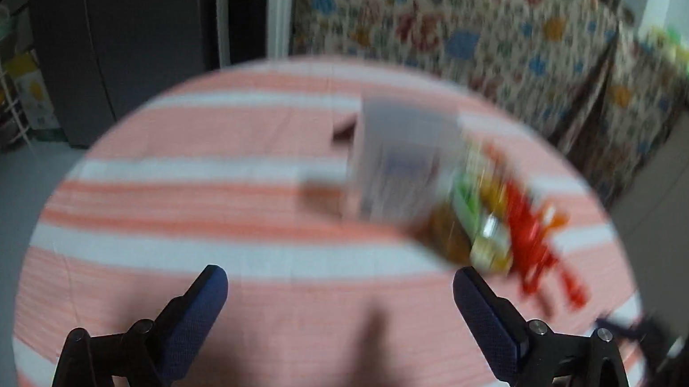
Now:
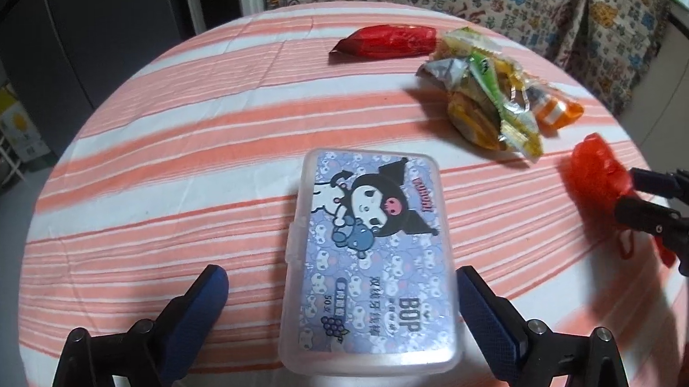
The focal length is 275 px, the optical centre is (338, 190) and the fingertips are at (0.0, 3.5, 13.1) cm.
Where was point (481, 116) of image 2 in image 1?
[457, 231]
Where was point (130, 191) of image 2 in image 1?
[131, 236]
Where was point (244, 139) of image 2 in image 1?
[240, 214]
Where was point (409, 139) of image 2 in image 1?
[387, 245]
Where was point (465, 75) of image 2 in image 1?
[449, 190]
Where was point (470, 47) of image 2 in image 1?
[465, 160]
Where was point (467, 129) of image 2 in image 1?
[442, 242]
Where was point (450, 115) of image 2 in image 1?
[429, 226]
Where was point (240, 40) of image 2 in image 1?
[254, 92]
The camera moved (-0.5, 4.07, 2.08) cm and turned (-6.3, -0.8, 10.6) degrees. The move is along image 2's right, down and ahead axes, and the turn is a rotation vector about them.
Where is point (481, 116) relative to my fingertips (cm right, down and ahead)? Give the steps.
Match in image 1: (457, 231)
Lens distortion: too large to triangulate
Depth ≈ 14.5 cm
Right of the camera ≈ 8.6 cm
Down from the camera ≈ -4.5 cm
Offset = (right, down, depth) - fingertips = (8.6, -4.5, 14.5) - (0.0, 3.5, 13.1) = (8.6, -8.0, 1.4) cm
Between the fingers? no
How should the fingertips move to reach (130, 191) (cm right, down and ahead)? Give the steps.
Match in image 1: (131, 236)
Lens distortion: too large to triangulate
Depth ≈ 13.8 cm
Right of the camera ≈ -13.2 cm
Down from the camera ≈ 0.1 cm
Offset = (right, down, depth) - fingertips = (-13.2, 0.1, 13.8) - (0.0, 3.5, 13.1) = (-13.2, -3.4, 0.7) cm
Between the fingers? no
